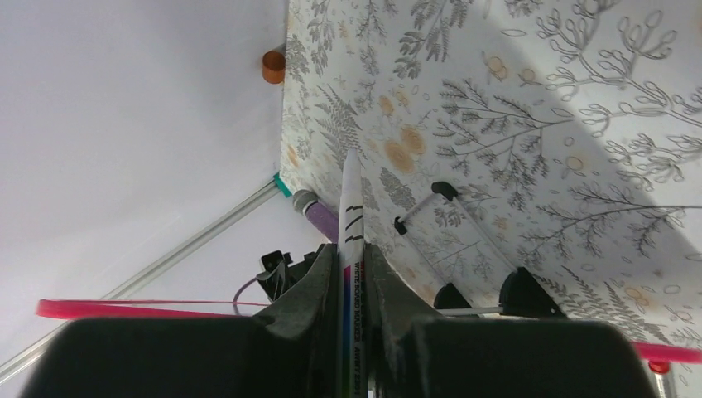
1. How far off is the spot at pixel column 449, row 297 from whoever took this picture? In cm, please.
Its depth is about 43.8 cm.
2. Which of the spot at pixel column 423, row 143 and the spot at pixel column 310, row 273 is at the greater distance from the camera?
That's the spot at pixel column 423, row 143.
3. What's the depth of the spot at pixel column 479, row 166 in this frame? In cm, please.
I'd estimate 26.1 cm.
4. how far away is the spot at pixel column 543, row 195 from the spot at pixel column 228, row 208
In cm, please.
Roughly 82.4 cm.
